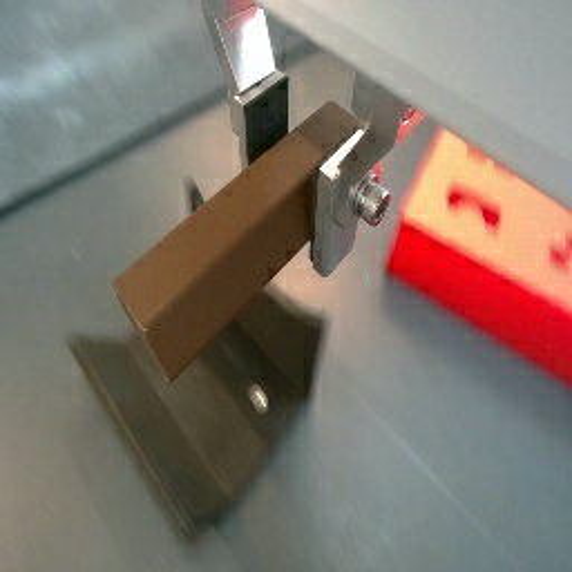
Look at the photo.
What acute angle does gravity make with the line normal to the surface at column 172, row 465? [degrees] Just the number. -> 51
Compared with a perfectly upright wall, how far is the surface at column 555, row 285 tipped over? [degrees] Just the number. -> 90
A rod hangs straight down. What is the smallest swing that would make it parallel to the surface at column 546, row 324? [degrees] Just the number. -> 0
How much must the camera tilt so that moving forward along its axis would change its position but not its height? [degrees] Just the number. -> 50
